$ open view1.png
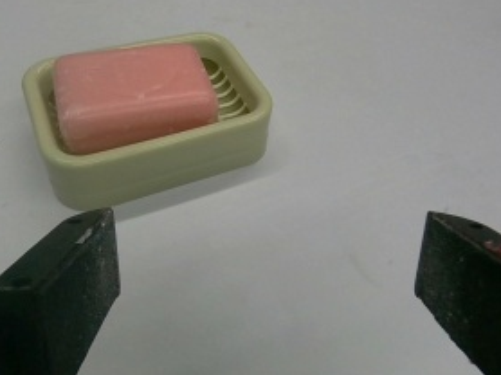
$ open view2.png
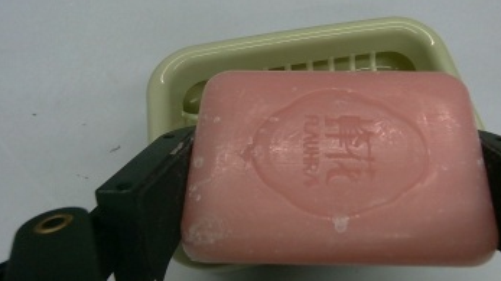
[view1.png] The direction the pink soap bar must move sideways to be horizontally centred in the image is right.
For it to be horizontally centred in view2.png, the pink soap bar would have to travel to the left.
